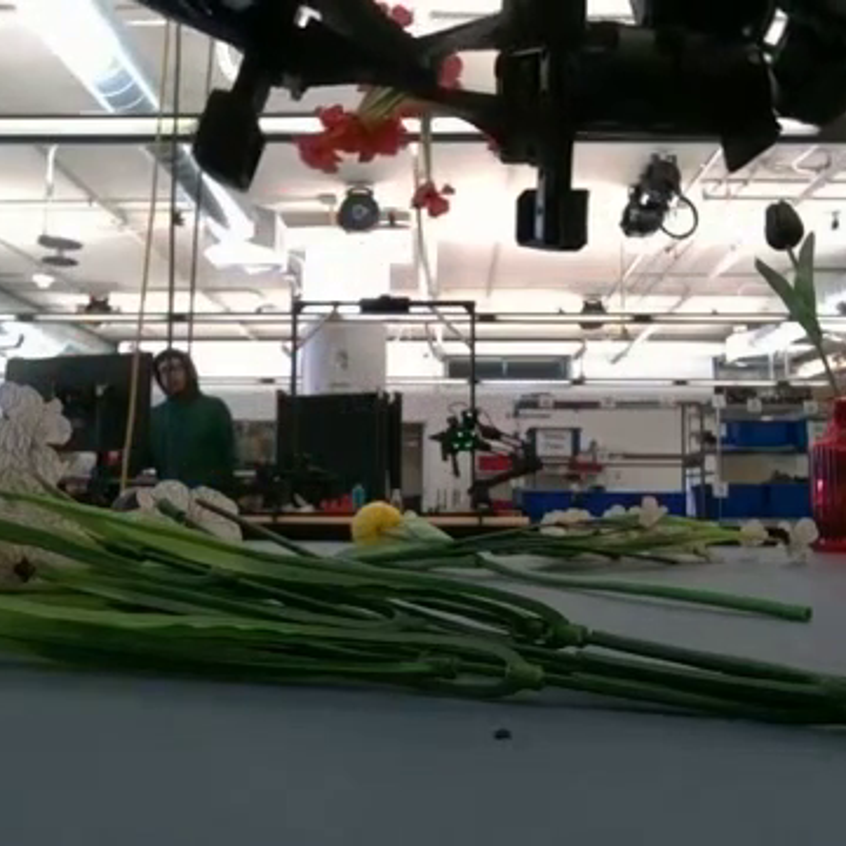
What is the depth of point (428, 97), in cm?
38.6
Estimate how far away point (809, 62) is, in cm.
41.3
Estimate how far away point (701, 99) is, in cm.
42.0
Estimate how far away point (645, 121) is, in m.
0.421
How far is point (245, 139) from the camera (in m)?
0.374
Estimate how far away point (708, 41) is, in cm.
41.8
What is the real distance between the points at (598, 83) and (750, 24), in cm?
12.1
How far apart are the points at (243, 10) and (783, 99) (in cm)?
30.7
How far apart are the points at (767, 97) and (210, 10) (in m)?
0.302
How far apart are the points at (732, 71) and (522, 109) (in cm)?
12.7
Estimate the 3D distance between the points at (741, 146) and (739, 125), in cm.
1.2
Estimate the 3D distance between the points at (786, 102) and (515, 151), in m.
0.169
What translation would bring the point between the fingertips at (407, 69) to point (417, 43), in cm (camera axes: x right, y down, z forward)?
0.5, -0.9, -0.8
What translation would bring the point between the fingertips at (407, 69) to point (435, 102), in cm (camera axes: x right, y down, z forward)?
1.4, 1.7, 0.0
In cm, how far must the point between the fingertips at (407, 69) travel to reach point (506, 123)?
5.6
